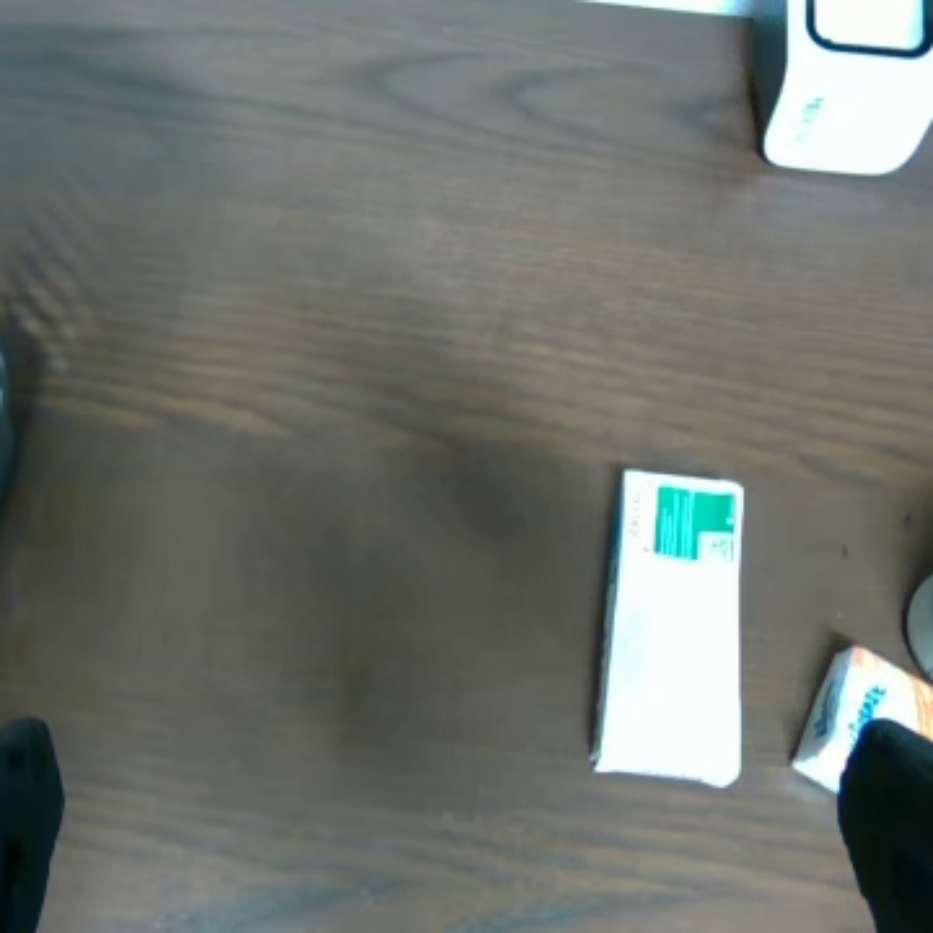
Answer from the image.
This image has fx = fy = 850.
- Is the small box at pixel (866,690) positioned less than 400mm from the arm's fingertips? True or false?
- True.
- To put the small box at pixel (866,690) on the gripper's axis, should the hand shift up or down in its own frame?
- Down.
